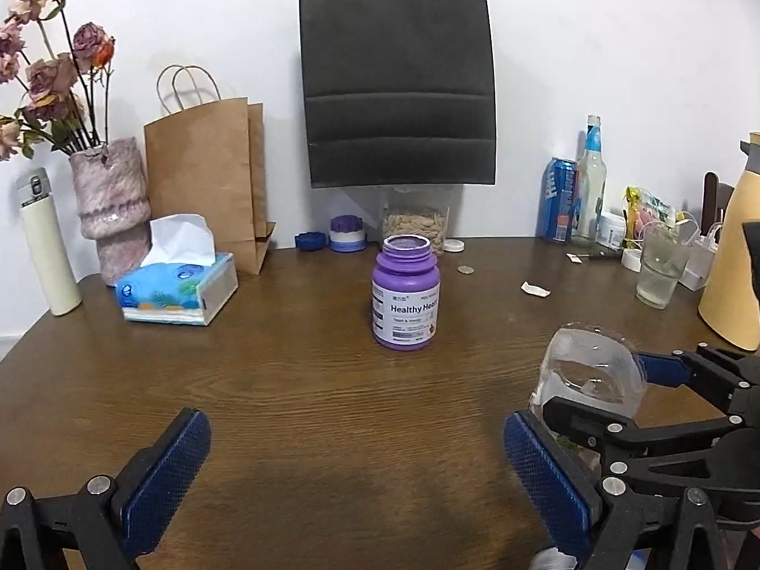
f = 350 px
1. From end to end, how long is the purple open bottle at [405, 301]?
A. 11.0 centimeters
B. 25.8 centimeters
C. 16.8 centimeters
A
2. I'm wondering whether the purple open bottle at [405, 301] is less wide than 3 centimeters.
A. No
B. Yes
A
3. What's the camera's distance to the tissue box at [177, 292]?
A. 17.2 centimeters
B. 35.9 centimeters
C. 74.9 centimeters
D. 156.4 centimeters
B
